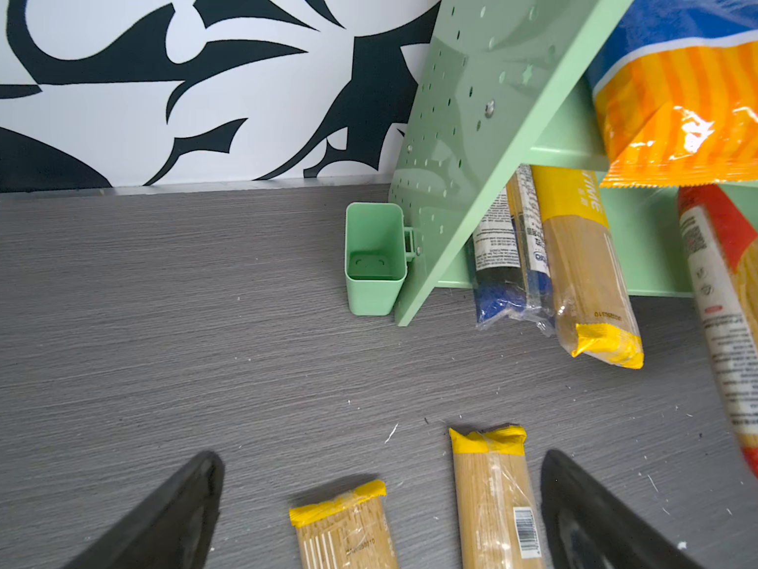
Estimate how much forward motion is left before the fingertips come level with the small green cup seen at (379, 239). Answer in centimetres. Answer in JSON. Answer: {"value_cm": 33.5}
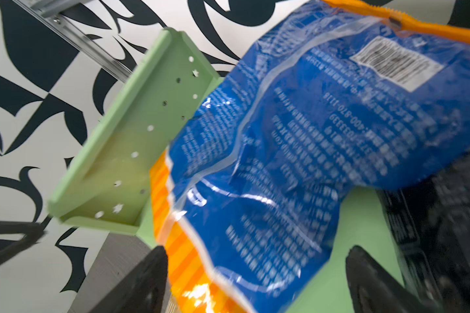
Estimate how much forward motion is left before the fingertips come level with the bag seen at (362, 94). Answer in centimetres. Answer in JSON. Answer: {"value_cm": 4.7}
